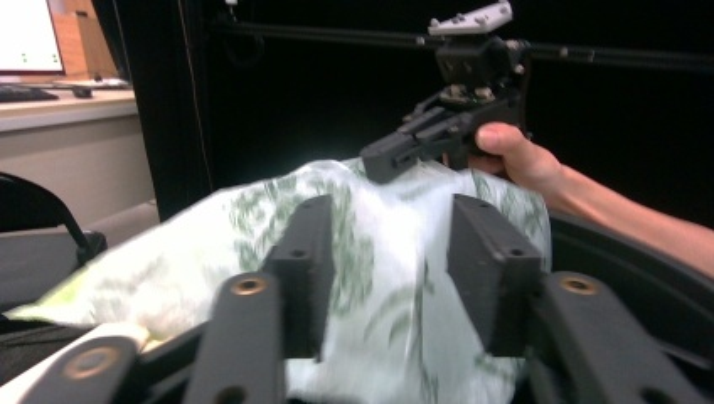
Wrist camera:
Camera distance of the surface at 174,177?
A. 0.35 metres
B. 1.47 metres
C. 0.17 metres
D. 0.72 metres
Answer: B
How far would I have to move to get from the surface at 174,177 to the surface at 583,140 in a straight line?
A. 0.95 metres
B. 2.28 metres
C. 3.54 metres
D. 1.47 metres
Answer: D
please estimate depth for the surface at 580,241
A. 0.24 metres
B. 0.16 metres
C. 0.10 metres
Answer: A
